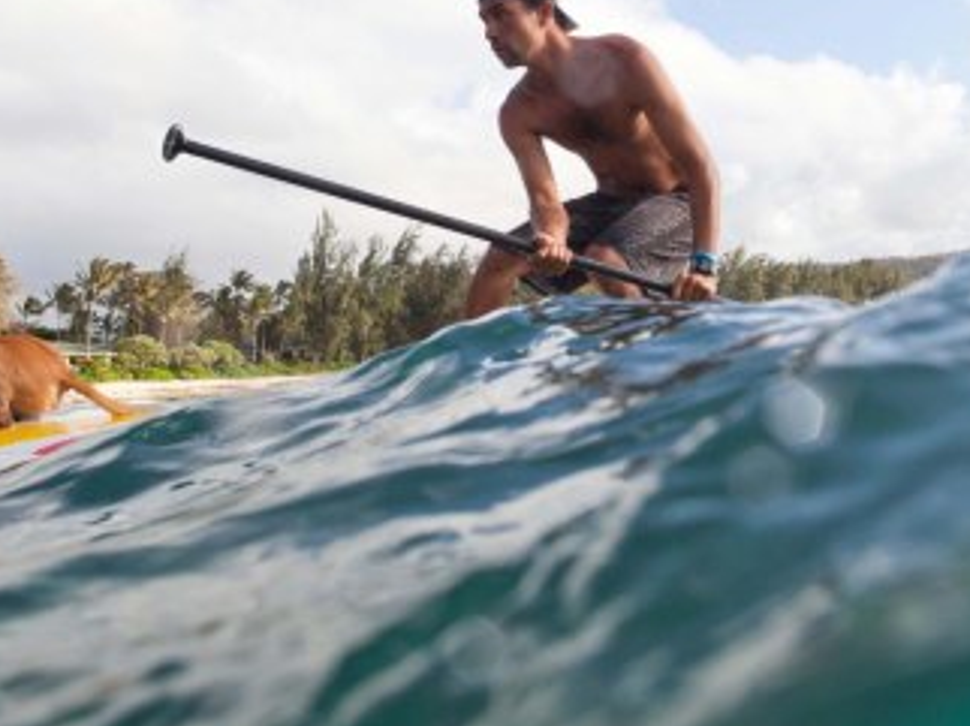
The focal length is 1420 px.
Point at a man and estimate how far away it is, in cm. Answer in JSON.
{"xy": [610, 146], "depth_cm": 302.8}
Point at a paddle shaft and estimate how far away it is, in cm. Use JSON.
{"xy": [387, 206], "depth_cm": 294.0}
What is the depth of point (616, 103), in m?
2.92
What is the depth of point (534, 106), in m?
3.04
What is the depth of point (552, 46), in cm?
292.0
